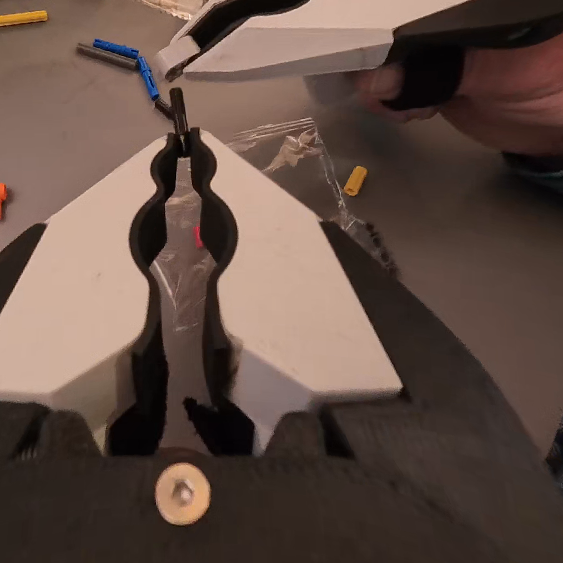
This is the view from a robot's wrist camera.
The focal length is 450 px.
> How far is the surface at column 245, row 107 from the surface at column 61, row 95, in millimeters? Reply in plain English.
Roughly 98 mm in a straight line.
> From the camera, how far is the surface at column 206, row 85, in millimeters? Reply in plain English.
Somewhere near 223 mm.
> Checking: how far is the surface at column 245, row 107 from my camera right now, in millimeters? Reply in plain English.
Somewhere near 232 mm.
> Work out which of the surface at column 393, row 350 and the surface at column 388, row 556 is closer to the camera. Reply in plain English.
The surface at column 388, row 556 is the nearer one.
> farther from camera: the surface at column 351, row 136 or the surface at column 61, row 95? Reply in plain English.
The farther one is the surface at column 351, row 136.
